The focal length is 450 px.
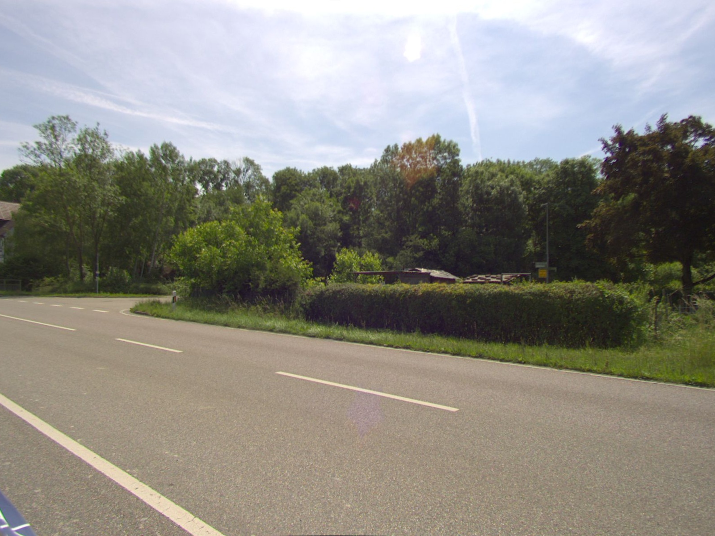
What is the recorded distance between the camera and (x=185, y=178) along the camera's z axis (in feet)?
147

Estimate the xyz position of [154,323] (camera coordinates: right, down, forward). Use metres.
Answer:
(-7.18, 1.91, 15.47)

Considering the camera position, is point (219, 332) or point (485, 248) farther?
point (485, 248)

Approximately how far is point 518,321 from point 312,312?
7775 mm

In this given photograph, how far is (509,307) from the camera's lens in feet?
38.8

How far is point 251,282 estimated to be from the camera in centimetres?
1878

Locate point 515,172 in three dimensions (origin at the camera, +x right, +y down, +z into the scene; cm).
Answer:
(1925, -1145, 5558)

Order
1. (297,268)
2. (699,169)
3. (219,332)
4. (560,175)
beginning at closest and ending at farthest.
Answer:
1. (219,332)
2. (297,268)
3. (699,169)
4. (560,175)

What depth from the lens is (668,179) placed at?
27.8 m

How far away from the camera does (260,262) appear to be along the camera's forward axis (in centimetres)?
1972

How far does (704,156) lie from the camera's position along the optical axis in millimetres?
27017

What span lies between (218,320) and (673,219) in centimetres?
2700

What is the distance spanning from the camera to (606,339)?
1047 centimetres

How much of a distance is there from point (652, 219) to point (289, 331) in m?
25.9

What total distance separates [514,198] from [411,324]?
40597 mm

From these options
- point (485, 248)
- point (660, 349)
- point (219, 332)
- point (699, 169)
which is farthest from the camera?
point (485, 248)

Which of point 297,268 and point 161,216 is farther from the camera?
point 161,216

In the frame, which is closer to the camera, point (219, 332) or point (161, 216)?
point (219, 332)

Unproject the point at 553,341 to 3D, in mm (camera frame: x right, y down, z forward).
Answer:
(4819, 1759, 11194)

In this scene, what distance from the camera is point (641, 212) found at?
29450 millimetres

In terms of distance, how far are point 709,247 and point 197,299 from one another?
32.7 meters

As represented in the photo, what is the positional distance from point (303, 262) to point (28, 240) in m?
49.6

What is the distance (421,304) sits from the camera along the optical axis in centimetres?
1336
